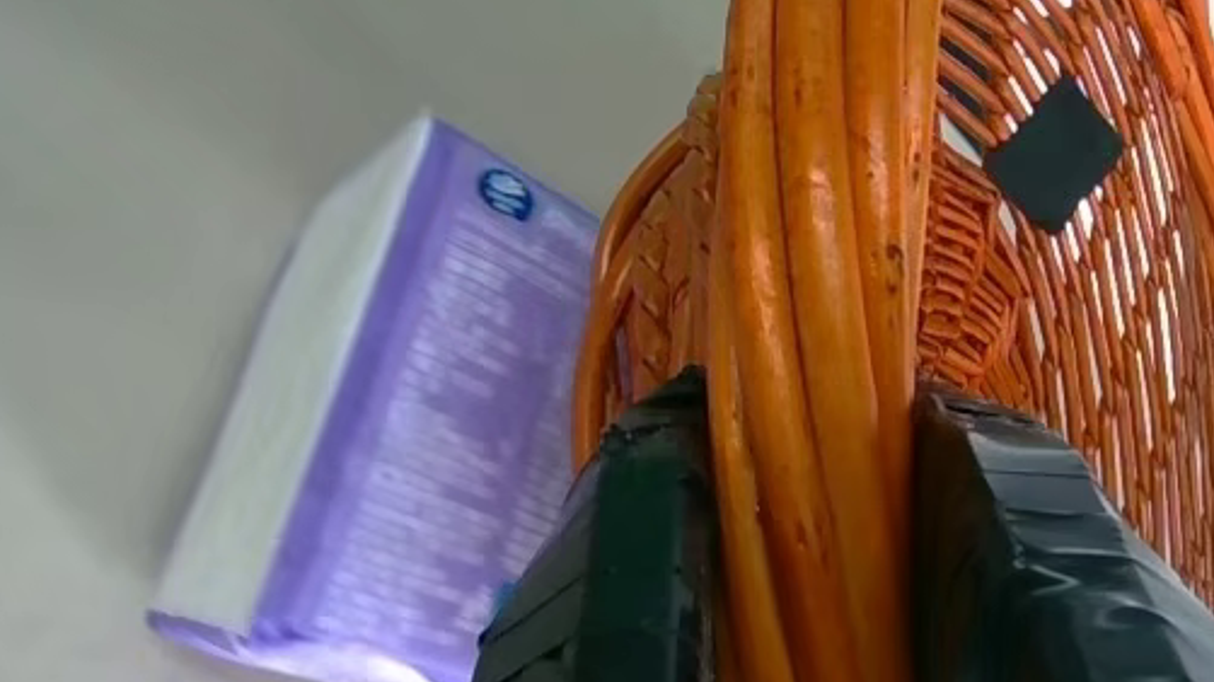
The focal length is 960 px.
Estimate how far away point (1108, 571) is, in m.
0.064
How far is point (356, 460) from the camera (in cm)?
14.1
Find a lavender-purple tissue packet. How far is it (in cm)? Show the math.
Location: (385, 480)
Edges: (309, 675), (507, 166)
Size in the image = √((507 − 309)² + (675 − 166)²) = 546 px
Actual size ≈ 8.8 cm
Distance from the camera = focal length × actual size / size in the image = 960 × 8.8 / 546 = 15.5 cm
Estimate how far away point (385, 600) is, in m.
0.138
